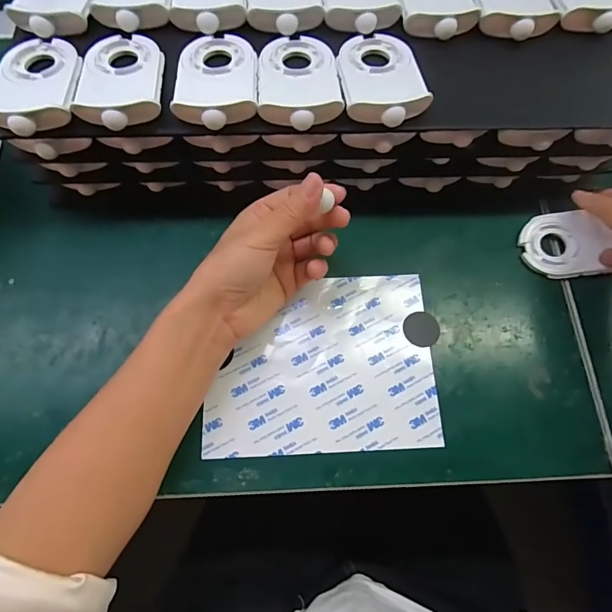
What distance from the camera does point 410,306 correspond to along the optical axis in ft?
1.150

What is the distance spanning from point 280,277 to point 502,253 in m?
0.197

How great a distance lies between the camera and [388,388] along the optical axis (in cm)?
32.6

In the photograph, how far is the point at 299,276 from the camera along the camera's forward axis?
0.336 metres

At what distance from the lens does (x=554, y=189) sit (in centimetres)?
38.6

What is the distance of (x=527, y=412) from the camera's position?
0.320m

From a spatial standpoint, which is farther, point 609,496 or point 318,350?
point 609,496

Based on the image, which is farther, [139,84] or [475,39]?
[475,39]

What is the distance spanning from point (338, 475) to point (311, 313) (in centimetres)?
12.3

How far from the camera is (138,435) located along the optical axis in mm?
267

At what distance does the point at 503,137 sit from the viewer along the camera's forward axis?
0.331 meters

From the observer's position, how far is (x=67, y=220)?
14.96 inches

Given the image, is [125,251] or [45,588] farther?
[125,251]

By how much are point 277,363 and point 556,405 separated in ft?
0.698

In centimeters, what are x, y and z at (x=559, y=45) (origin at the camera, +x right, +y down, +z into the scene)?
(20.3, -20.9, 34.5)

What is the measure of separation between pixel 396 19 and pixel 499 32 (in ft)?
0.265

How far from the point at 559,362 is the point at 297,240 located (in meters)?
0.227

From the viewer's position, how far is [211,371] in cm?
29.6

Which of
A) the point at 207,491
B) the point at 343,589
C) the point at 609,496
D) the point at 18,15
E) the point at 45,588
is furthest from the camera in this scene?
the point at 609,496

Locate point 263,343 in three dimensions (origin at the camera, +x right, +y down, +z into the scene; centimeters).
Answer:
(-3.4, 2.9, 33.8)

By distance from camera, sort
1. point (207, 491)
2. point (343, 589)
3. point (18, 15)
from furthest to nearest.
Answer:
point (343, 589)
point (18, 15)
point (207, 491)

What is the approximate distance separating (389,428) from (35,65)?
374 mm

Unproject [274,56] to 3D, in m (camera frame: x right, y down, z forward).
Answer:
(-0.023, -0.186, 0.321)
